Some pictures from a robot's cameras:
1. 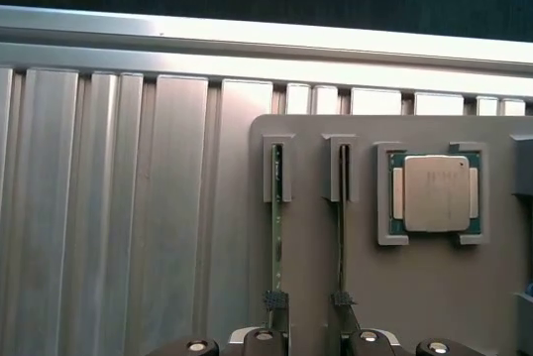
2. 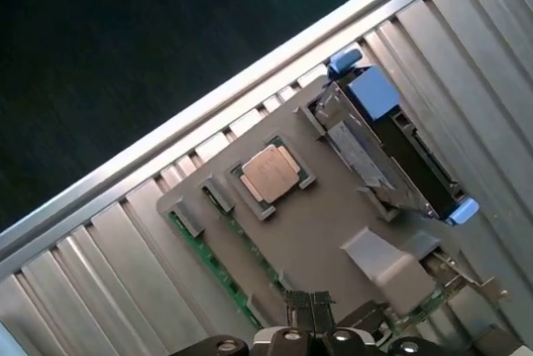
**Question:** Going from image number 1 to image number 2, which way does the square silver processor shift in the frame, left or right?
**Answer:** left

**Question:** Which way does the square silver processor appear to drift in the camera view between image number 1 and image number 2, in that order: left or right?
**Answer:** left

